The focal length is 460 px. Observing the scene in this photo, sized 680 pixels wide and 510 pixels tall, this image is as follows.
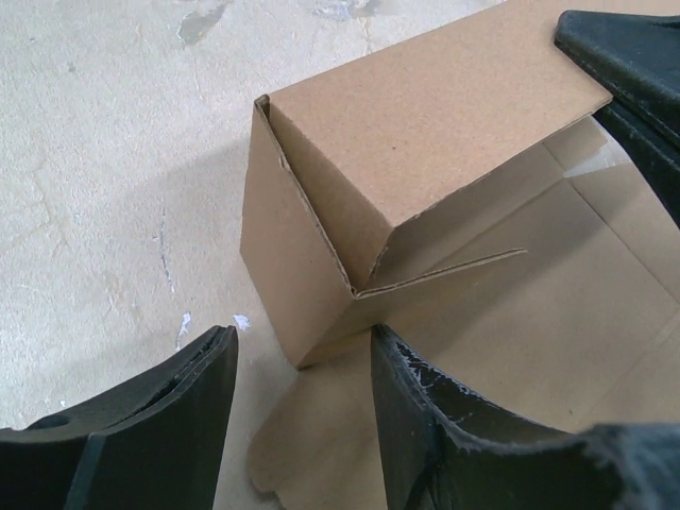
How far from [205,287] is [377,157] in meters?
0.105

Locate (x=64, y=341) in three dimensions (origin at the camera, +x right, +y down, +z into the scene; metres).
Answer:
(-0.099, 0.031, 0.159)

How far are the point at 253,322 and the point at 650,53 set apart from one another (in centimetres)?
15.5

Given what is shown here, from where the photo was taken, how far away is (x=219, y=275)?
0.603ft

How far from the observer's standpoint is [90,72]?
0.200 metres

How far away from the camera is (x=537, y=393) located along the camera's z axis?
8.03 inches

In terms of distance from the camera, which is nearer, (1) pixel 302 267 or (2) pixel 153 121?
(1) pixel 302 267

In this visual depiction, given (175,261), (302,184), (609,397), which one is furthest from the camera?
(609,397)

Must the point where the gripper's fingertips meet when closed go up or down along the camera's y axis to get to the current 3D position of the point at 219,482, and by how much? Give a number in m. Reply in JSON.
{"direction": "down", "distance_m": 0.054}

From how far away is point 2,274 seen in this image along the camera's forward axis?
0.162 m

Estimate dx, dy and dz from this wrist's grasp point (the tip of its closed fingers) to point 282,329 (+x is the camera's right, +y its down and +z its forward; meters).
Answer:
(-0.010, 0.002, 0.025)

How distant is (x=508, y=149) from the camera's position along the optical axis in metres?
0.111

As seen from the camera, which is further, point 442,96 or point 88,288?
point 88,288

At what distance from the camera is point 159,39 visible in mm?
216

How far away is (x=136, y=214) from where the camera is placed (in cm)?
18.3

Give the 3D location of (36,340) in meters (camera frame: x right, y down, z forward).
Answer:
(-0.108, 0.030, 0.157)

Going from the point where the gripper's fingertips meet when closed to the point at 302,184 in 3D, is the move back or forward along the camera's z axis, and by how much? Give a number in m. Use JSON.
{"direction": "back", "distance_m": 0.034}

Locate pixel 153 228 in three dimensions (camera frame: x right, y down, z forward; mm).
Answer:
(-76, -11, 183)

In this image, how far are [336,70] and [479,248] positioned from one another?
5.27 inches

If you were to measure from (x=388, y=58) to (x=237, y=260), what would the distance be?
0.101 metres

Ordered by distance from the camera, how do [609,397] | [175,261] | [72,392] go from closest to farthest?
[72,392], [175,261], [609,397]

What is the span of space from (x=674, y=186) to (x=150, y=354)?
0.174 meters

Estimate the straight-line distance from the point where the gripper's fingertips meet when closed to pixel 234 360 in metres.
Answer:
0.023

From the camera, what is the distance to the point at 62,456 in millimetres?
48

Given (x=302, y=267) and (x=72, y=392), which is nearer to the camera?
(x=302, y=267)

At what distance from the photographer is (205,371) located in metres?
0.105

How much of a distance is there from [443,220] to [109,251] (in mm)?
148
